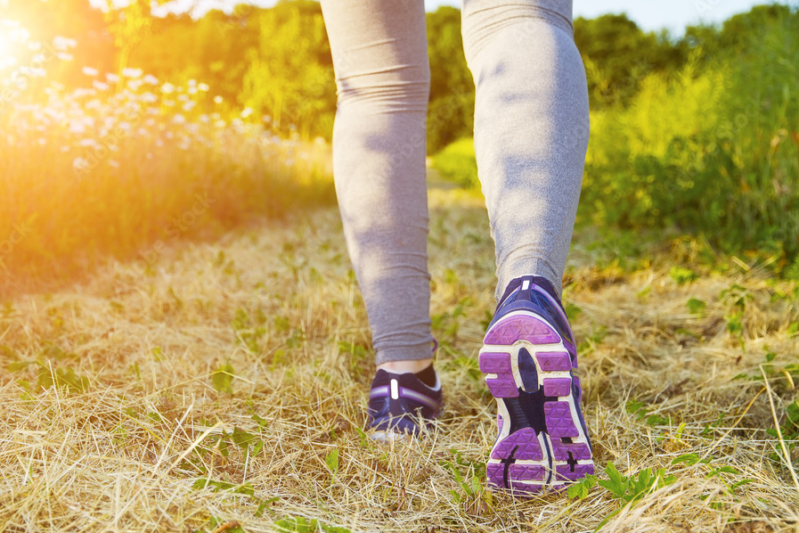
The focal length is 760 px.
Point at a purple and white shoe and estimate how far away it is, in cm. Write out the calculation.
Position in the image: (534, 391)
Endpoints: (525, 275), (542, 487)
Span in pixels = √((542 − 525)² + (487 − 275)²) = 213 px
True span ≈ 24.0 cm
Distance = focal length × true span / span in pixels = 760 × 24.0 / 213 = 85.6 cm
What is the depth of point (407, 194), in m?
1.157
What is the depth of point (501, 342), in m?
0.844
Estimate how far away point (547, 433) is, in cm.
86.7
